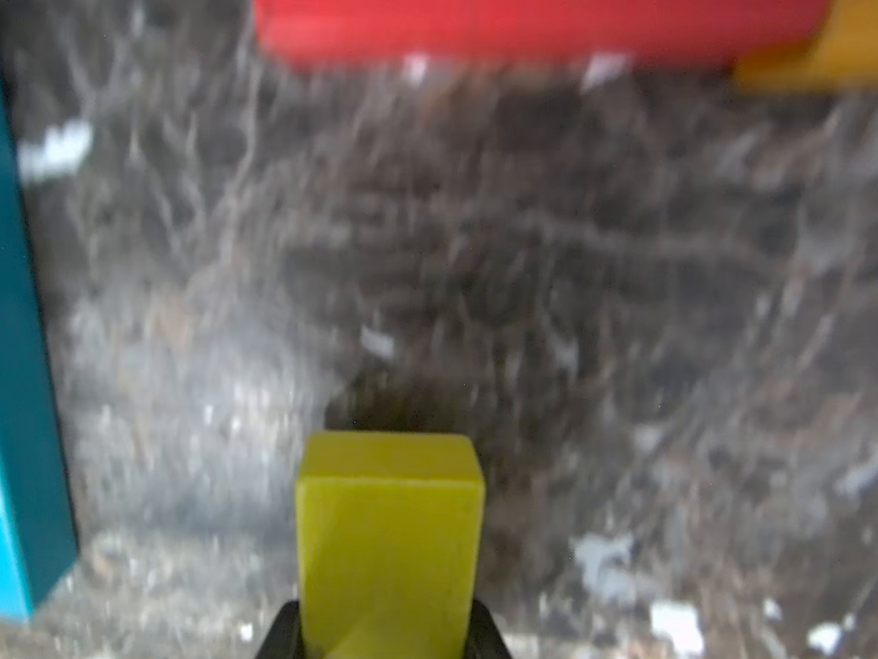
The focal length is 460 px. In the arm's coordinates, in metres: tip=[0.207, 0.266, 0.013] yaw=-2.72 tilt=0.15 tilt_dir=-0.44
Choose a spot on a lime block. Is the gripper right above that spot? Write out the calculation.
Lime block: pixel (388, 543)
Going straight down, the gripper lands at: (381, 614)
Offset right in the image ≈ 0.002 m
Offset up in the image ≈ 0.031 m
Image right, in the arm's axes = (cos(yaw), sin(yaw)) = (cos(-2.72), sin(-2.72)) = (-0.912, -0.409)
Image up, in the arm's axes = (-sin(yaw), cos(yaw)) = (0.409, -0.912)
Move = offset right × image right + offset up × image up = 0.002 × (-0.912, -0.409) + 0.031 × (0.409, -0.912) = (0.011, -0.029) m
New position = tip + move = (0.207, 0.266) + (0.011, -0.029) = (0.218, 0.237) m
Length of the move = √(0.011² + (-0.029)²) = 0.031 m
Lined up (within 0.02 m)? 0.031 ≥ 0.02, so no
